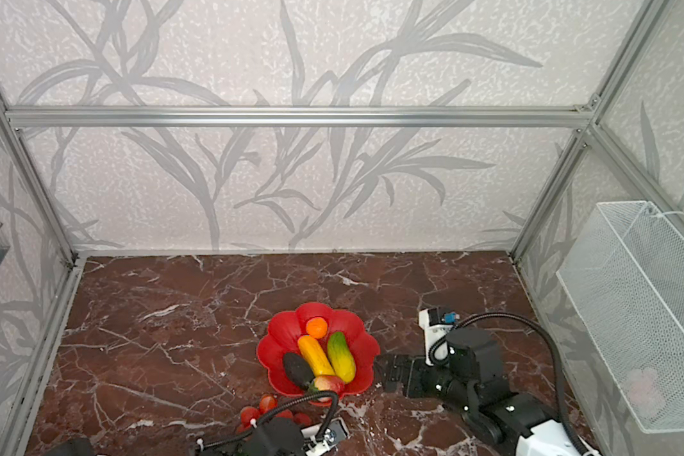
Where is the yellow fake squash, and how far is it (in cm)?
(320, 363), 98.0 cm
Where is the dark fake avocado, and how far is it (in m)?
(297, 370), 0.969 m
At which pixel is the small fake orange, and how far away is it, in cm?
(316, 327), 104.5 cm
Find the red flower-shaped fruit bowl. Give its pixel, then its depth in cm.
(284, 329), 106.2 cm
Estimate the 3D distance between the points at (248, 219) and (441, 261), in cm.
51.5
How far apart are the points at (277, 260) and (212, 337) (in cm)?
28.8
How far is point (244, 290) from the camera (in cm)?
116.3
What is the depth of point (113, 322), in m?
1.104
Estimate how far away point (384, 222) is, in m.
1.216
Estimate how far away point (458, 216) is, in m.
1.208
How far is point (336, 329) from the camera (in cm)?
105.8
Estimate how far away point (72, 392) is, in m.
0.986
